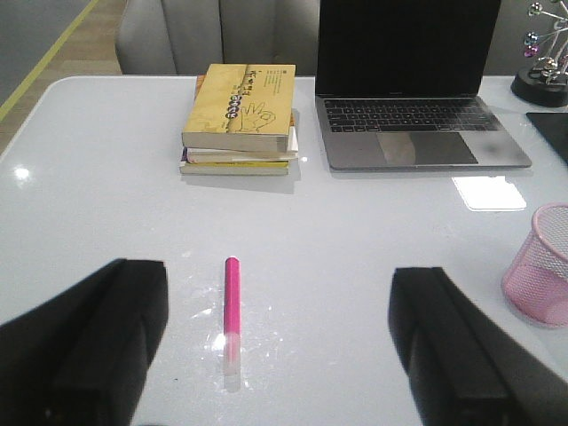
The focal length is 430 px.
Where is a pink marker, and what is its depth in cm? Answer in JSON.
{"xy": [232, 315], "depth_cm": 44.1}
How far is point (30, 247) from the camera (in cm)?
51.0
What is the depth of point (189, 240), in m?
0.526
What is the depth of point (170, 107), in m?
0.749
